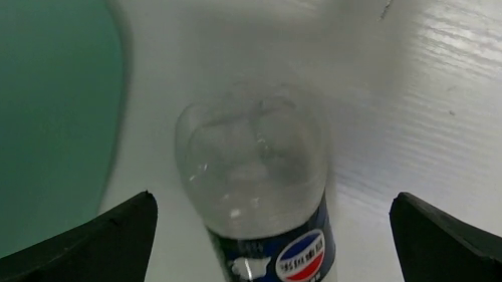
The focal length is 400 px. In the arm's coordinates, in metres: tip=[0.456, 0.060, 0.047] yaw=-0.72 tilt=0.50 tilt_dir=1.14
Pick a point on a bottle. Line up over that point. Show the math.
Bottle: at (251, 148)
Going straight down, the gripper lands at: (273, 198)
Error right in the picture: about -0.009 m
Error up in the picture: about 0.019 m
Picture right, in the arm's axes = (cos(yaw), sin(yaw)) = (cos(-0.72), sin(-0.72)) = (0.752, -0.659)
Picture up, in the arm's axes = (-sin(yaw), cos(yaw)) = (0.659, 0.752)
Move = error right * picture right + error up * picture up = -0.009 * (0.752, -0.659) + 0.019 * (0.659, 0.752) = (0.006, 0.020) m
Target = tip + move = (0.456, 0.060) + (0.006, 0.020) = (0.462, 0.080) m
Length of the move = sqrt(0.006^2 + 0.020^2) = 0.021 m
Already lined up (within 0.02 m)? 0.021 >= 0.02, so no
